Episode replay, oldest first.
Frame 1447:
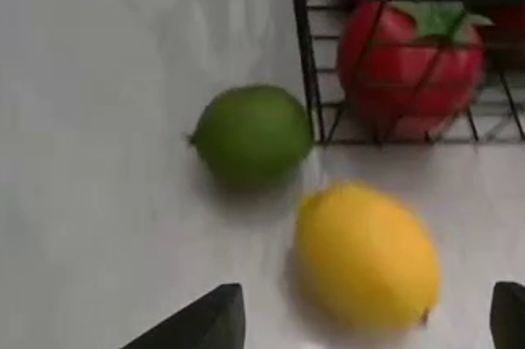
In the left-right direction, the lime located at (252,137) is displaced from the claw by 1.6 inches to the left.
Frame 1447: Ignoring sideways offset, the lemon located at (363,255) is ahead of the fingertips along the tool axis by 3.7 inches.
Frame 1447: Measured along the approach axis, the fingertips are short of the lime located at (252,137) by 5.4 inches.
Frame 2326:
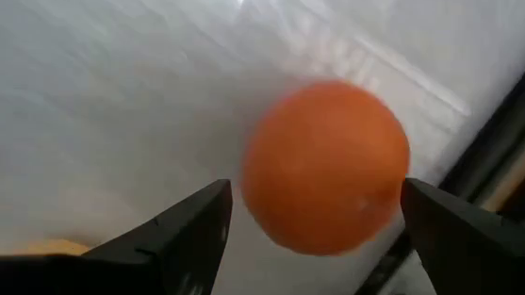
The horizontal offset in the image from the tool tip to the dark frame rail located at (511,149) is 5.3 inches to the right.
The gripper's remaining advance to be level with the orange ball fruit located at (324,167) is 0.4 inches.
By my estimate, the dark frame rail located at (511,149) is 7.8 inches from the camera.
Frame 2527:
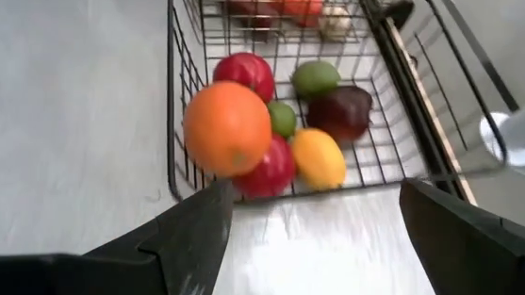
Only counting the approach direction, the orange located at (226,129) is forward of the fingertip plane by 4.7 inches.
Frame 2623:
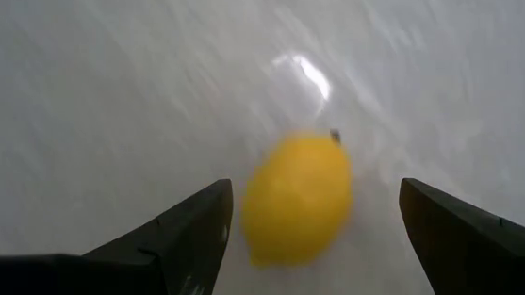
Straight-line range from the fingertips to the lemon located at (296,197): 1.5 inches.
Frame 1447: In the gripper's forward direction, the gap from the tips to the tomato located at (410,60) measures 6.1 inches.
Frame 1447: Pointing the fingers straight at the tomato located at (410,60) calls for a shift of 1.2 inches to the right and 1.5 inches up.
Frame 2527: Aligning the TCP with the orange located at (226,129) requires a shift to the left.
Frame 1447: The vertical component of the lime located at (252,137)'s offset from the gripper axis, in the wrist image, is 0.3 inches up.
